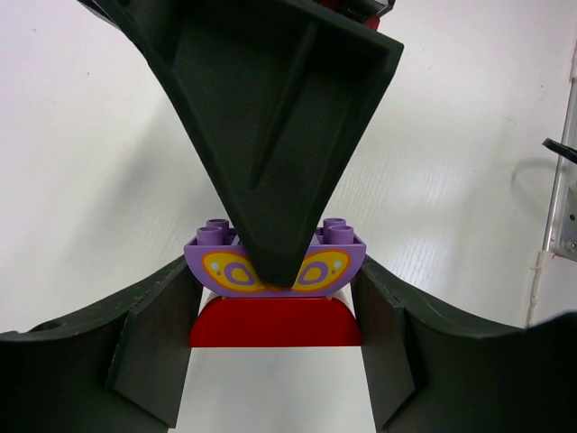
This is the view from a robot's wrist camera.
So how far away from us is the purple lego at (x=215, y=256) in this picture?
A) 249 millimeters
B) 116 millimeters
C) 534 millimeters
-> B)
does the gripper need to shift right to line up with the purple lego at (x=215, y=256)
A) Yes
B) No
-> B)
